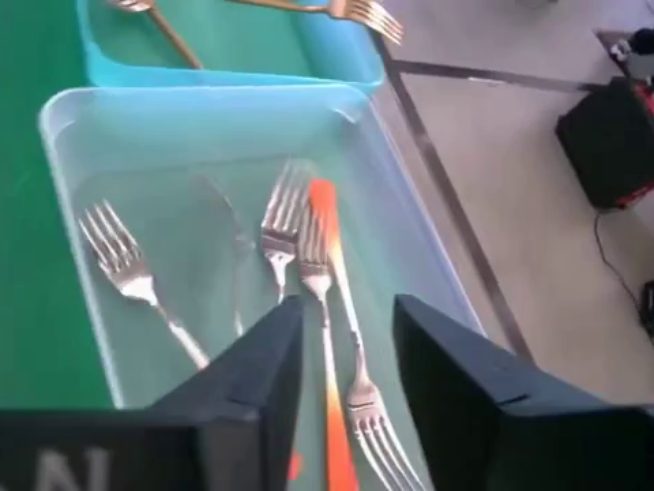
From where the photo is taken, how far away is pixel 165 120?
23.7 centimetres

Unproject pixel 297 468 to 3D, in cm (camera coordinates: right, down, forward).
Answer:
(-1.6, 11.9, 23.6)

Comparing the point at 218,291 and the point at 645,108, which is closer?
the point at 218,291

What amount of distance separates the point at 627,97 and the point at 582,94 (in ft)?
2.288

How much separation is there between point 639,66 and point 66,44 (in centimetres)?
396.2

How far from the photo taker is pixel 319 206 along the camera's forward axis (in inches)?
12.29

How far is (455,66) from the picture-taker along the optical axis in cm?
219.6

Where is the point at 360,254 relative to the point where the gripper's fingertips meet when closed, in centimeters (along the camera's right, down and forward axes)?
(1.5, -1.2, 20.6)

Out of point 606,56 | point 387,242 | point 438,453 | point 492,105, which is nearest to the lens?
point 438,453

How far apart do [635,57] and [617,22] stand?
0.397m

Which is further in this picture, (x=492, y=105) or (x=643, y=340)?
(x=492, y=105)

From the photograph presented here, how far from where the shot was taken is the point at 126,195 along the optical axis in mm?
255

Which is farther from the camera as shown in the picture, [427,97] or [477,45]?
[477,45]

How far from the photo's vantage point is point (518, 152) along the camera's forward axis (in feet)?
6.949

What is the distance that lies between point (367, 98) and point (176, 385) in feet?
0.686

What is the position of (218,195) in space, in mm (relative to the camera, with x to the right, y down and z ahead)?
(-70, -32, 284)

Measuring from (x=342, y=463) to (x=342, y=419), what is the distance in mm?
23

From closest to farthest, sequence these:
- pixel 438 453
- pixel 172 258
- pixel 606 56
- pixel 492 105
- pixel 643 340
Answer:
1. pixel 438 453
2. pixel 172 258
3. pixel 643 340
4. pixel 492 105
5. pixel 606 56

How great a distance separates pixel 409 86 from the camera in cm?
194.9

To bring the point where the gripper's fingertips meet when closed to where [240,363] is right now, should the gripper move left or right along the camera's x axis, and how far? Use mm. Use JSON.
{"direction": "left", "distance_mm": 22}

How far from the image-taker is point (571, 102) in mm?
2592

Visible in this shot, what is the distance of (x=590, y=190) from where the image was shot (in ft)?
7.226

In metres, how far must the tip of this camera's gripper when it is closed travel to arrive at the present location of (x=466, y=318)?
0.170

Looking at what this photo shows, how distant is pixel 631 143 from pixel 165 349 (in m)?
2.399

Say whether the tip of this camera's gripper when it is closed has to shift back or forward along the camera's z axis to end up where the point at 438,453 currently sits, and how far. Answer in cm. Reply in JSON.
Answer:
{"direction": "back", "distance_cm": 2.8}

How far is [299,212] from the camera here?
0.994 ft

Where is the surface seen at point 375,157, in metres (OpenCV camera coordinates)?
(0.032, -0.058, 0.296)
